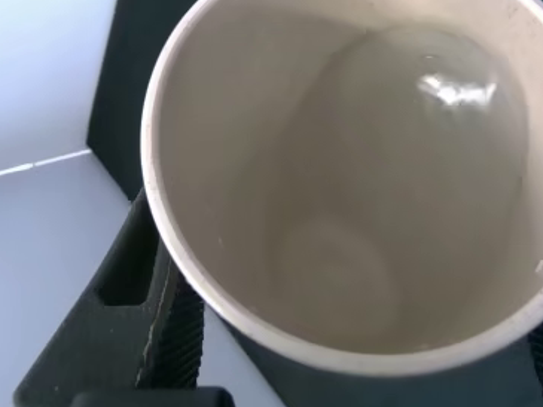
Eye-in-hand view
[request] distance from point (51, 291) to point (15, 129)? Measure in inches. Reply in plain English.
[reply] The Euclidean distance from point (51, 291) to point (15, 129) measures 6.4 in.
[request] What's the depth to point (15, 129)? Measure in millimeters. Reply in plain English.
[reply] The z-distance from the camera to point (15, 129) is 481 mm.
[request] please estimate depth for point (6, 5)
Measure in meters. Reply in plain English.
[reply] Point (6, 5) has a depth from the camera of 0.387 m.
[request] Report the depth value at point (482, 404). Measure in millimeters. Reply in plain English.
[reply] The range from the camera to point (482, 404) is 288 mm.
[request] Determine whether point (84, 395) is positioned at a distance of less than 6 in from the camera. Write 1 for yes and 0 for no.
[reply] 1
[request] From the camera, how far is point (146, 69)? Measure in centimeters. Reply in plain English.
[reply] The estimated depth of point (146, 69) from the camera is 42.6 cm.
